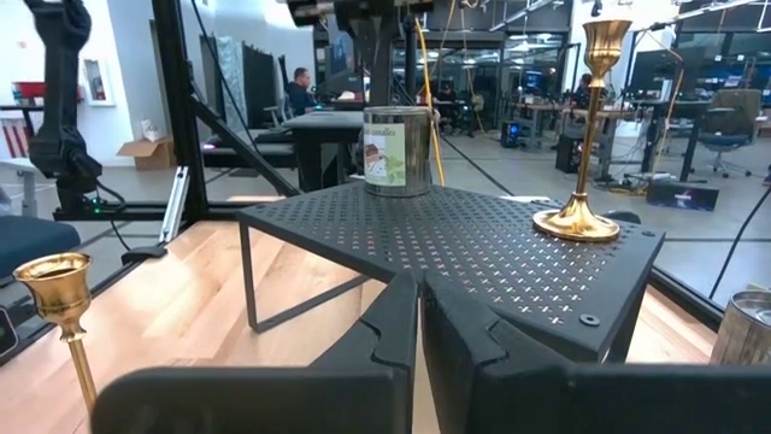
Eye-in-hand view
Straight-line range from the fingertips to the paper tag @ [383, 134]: 312mm.
